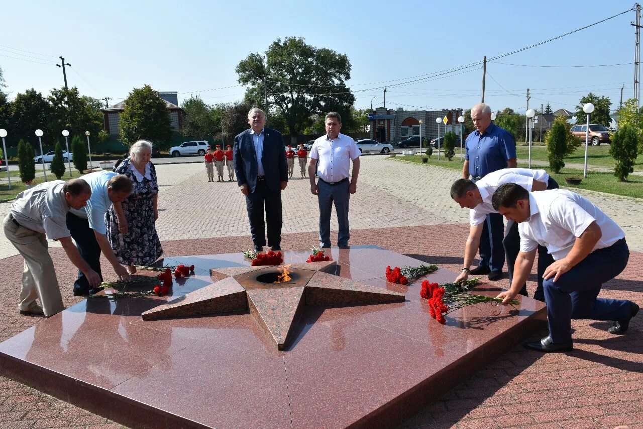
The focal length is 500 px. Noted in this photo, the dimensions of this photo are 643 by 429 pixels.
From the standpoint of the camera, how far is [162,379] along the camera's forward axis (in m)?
2.92

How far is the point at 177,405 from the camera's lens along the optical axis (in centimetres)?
265

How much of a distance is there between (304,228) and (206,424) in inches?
277

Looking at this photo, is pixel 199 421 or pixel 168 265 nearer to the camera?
pixel 199 421

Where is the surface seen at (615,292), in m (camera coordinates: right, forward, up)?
(2.91, 4.94, -0.78)

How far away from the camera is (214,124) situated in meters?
56.3

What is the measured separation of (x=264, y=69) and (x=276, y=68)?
182 cm

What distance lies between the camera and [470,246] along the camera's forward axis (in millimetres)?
4355

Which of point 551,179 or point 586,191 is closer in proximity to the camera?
point 551,179

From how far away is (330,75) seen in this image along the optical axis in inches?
2156

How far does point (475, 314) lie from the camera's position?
12.7ft

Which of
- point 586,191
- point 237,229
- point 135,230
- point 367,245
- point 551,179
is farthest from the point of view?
point 586,191

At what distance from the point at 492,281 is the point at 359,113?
205 ft

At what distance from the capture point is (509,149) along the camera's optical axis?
17.2 feet

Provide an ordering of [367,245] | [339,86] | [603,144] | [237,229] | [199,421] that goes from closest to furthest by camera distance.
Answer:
[199,421], [367,245], [237,229], [603,144], [339,86]

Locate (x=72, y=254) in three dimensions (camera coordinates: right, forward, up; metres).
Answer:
(-1.94, 3.87, -0.31)

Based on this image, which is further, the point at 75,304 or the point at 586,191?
the point at 586,191

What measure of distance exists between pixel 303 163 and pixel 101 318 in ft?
57.8

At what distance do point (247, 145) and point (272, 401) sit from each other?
393cm

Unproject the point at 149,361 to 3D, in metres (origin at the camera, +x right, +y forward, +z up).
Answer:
(-1.09, 3.15, -0.93)

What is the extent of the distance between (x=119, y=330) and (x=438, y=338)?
230cm

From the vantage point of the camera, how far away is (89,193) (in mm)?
4020

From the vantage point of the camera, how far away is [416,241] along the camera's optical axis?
25.6 feet
